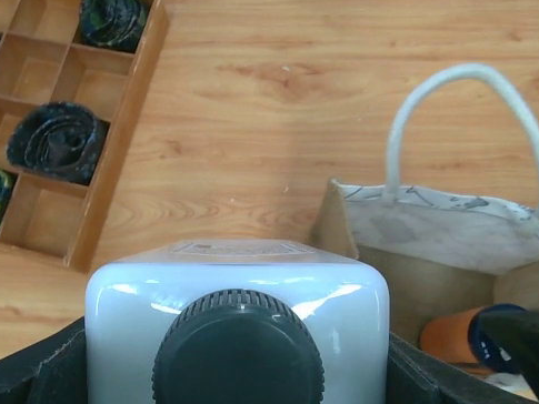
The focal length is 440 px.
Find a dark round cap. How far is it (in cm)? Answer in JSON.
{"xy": [239, 375], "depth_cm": 8.5}
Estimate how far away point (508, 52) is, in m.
0.529
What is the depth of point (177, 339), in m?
0.086
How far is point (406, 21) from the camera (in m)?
0.545
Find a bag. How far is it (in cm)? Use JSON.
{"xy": [451, 253], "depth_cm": 45.0}
